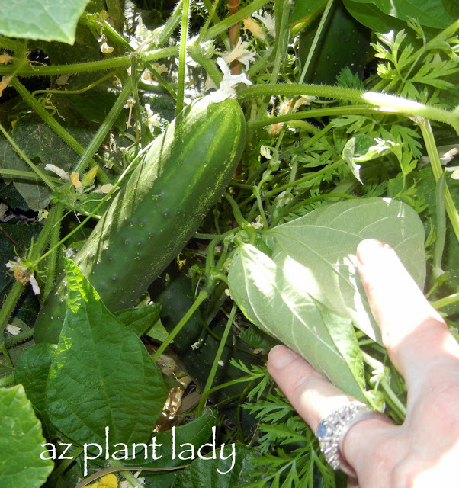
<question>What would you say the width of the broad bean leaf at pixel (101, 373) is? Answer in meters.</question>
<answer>0.060 m</answer>
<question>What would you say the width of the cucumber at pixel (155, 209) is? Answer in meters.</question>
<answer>0.046 m</answer>
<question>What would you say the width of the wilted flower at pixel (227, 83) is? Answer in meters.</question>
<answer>0.019 m</answer>
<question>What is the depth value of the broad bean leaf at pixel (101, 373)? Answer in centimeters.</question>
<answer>40.9 cm</answer>
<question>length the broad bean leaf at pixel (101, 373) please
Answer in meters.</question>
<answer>0.105 m</answer>
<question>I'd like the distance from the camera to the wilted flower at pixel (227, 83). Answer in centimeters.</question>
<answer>39.8 cm</answer>
